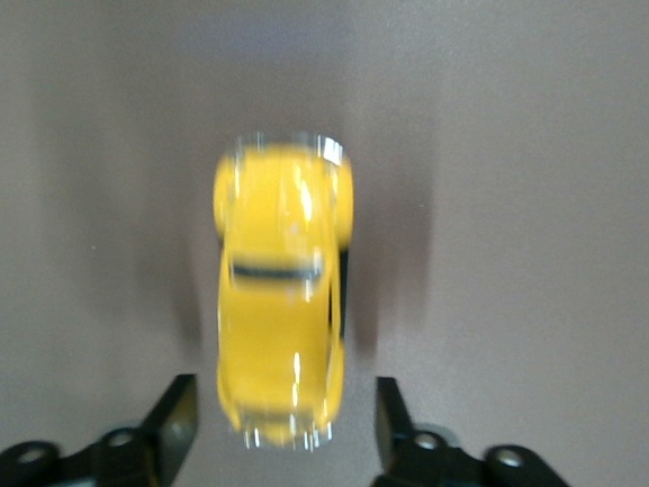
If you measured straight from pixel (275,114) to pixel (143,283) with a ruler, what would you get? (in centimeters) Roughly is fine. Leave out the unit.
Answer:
8
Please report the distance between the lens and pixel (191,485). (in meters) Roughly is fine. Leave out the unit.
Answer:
0.18
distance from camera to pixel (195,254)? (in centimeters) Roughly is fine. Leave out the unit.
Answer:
16
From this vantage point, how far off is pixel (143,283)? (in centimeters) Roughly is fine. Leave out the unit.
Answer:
16
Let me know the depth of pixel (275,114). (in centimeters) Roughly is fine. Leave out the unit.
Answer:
15
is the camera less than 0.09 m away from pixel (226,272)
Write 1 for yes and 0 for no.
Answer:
0
